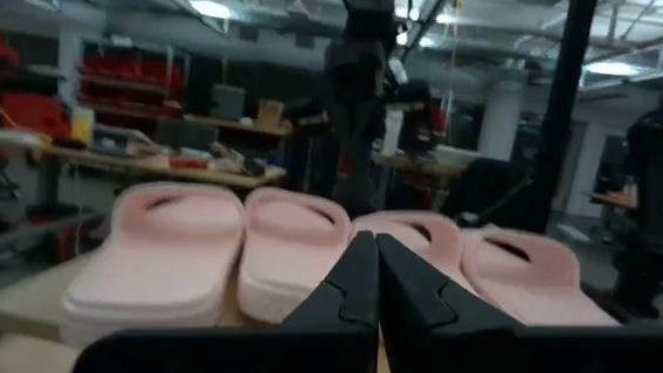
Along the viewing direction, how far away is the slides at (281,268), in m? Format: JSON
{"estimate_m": 0.26}
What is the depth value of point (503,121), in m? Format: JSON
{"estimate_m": 5.08}
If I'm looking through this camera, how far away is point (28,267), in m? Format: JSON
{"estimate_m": 2.33}
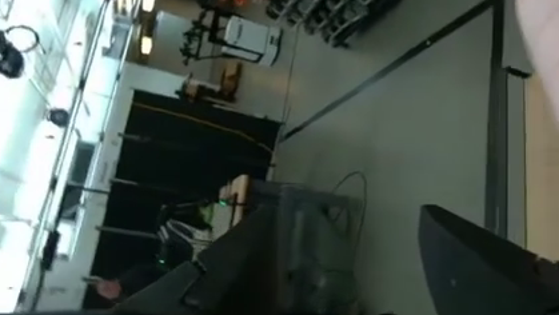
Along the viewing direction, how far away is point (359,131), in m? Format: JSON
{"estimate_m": 3.08}
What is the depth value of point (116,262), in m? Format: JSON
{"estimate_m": 3.84}
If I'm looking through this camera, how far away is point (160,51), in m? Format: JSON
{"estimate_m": 5.11}
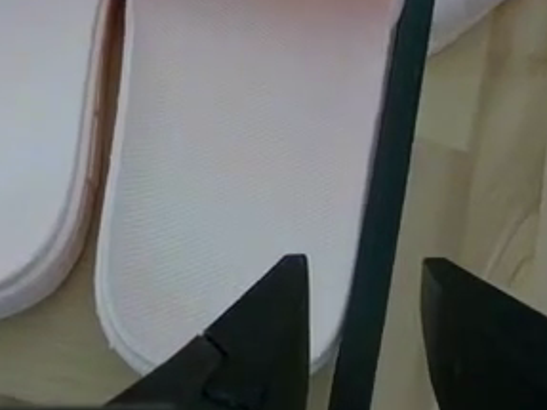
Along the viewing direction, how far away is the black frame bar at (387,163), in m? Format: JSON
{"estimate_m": 0.18}
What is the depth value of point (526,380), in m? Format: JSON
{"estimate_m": 0.06}
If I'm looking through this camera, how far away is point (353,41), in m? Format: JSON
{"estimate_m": 0.19}
